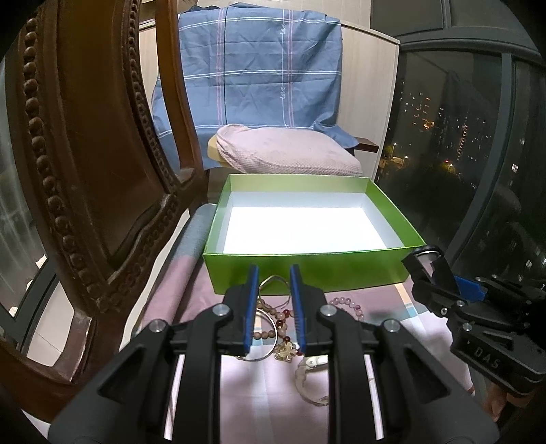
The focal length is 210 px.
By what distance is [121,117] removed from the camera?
0.490 feet

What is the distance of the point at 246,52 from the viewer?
773 mm

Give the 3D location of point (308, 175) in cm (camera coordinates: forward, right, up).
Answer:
(37.3, 6.3, 7.6)

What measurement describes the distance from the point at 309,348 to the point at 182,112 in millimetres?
333

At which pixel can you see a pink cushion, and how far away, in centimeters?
(286,154), 45.7 centimeters

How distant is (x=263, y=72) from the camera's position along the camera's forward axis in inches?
33.08

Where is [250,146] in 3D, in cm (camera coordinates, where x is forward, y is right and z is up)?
(48.8, -5.5, 17.3)

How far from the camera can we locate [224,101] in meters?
0.88

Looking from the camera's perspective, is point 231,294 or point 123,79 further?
point 123,79

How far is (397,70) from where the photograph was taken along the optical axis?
0.83 m

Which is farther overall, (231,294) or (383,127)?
(383,127)

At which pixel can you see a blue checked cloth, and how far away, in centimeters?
[252,68], 82.4 centimeters

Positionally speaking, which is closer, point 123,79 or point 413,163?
point 123,79

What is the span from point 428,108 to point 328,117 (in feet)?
1.81

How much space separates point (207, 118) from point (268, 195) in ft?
2.28

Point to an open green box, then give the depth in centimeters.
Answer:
[306,270], 22.2 centimeters

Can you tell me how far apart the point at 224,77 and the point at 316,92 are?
460 mm

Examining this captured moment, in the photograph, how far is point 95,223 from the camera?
12.2cm

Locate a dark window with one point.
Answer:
(460, 120)

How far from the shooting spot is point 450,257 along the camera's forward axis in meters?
0.60

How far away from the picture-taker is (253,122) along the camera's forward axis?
0.94m
